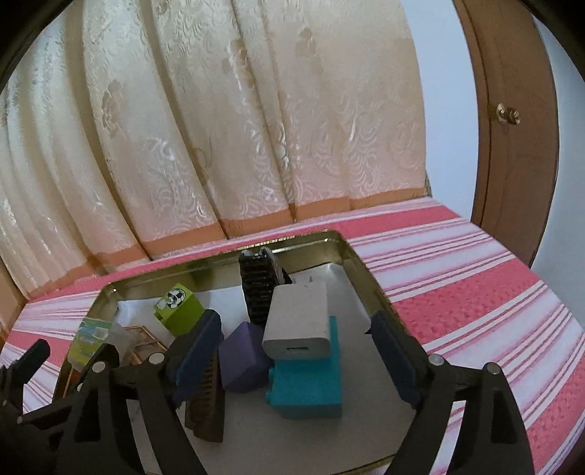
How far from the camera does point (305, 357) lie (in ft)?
0.394

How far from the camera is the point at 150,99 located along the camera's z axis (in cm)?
19.9

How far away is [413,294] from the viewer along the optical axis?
195 mm

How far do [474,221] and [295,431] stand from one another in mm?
690

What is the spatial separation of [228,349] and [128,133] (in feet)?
1.015

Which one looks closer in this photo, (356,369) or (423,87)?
(356,369)

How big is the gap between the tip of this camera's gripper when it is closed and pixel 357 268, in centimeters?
7.6

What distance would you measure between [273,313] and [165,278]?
0.158 m

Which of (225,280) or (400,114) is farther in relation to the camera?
(400,114)

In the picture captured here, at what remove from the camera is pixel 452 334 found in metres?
0.148

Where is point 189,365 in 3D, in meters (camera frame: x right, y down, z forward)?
(-0.040, 0.042, 0.070)

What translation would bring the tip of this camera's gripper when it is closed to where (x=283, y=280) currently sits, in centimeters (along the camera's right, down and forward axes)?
(-1.1, -1.2, 5.8)

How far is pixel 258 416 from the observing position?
0.392 feet

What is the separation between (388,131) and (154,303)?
399 millimetres

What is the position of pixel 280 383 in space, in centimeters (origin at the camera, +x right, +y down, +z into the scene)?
(-0.8, 7.4, 11.1)

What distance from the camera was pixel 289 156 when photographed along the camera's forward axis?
0.939 ft

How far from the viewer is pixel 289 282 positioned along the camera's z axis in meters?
0.199

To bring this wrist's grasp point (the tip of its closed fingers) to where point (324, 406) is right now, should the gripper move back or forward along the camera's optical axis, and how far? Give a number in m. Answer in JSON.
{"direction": "back", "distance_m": 0.032}

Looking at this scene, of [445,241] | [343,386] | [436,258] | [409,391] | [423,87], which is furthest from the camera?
[423,87]

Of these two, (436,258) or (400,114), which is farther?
(400,114)

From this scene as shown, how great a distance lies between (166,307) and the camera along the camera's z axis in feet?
0.597

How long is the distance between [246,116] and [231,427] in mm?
320

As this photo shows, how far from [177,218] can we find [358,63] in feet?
1.152

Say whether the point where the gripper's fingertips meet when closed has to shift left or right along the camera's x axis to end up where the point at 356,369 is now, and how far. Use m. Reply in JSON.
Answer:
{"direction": "right", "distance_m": 0.042}

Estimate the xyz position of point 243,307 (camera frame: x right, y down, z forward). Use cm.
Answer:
(-5.0, 5.5, 21.1)

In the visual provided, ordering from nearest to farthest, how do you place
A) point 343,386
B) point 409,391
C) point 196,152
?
point 409,391
point 343,386
point 196,152

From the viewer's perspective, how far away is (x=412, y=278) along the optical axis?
21.3 cm
